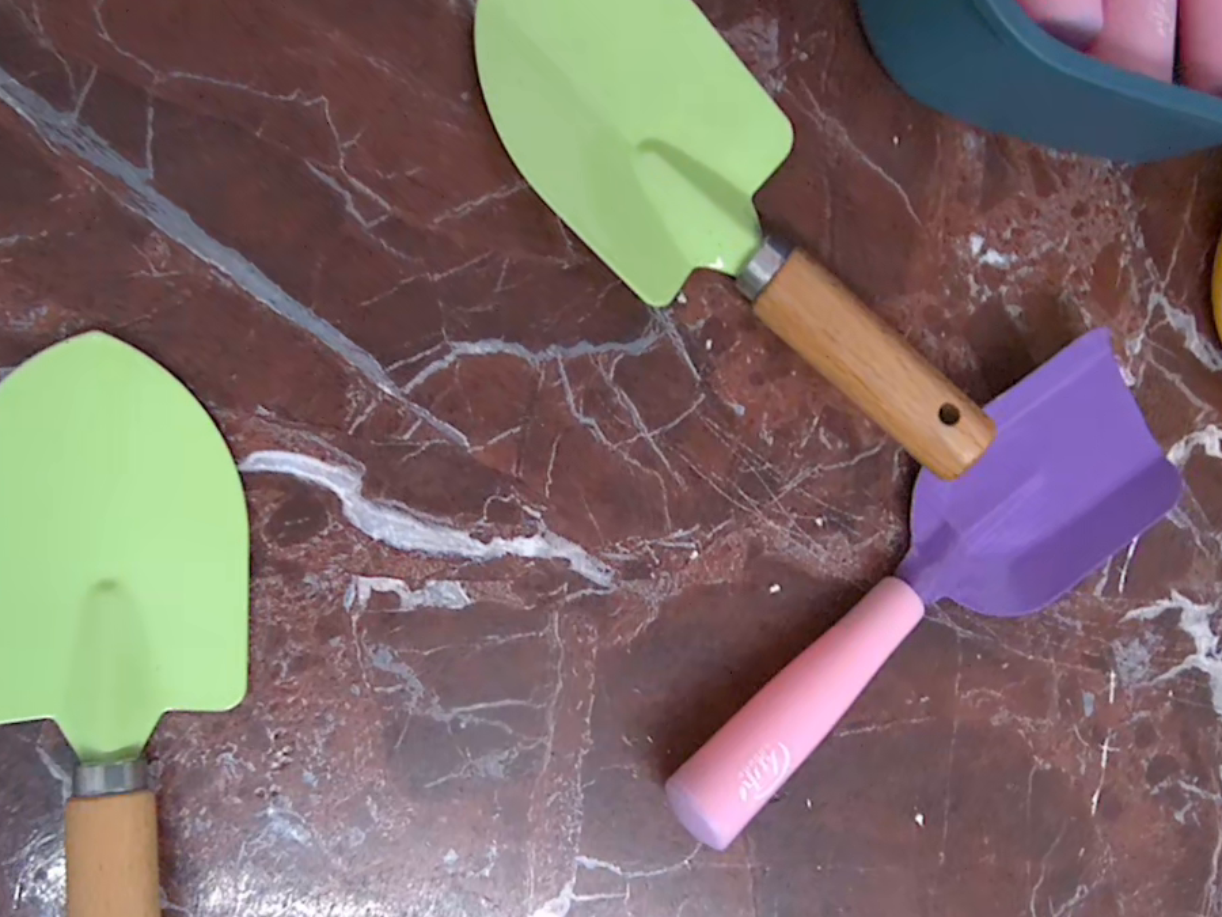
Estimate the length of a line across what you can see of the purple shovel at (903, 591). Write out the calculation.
True span ≈ 18.4 cm
Opposite edges: (707, 742), (1139, 412)
Span in the image = √((1139 - 707)² + (742 - 412)²) = 544 px
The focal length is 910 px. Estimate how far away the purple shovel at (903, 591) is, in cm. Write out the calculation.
Distance from the camera = focal length × true span / span in the image = 910 × 18.4 / 544 = 30.8 cm
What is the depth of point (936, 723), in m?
0.32
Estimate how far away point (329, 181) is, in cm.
25.5
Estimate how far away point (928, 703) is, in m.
0.32
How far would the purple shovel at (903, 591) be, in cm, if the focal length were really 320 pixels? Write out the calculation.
Distance from the camera = focal length × true span / span in the image = 320 × 18.4 / 544 = 10.8 cm
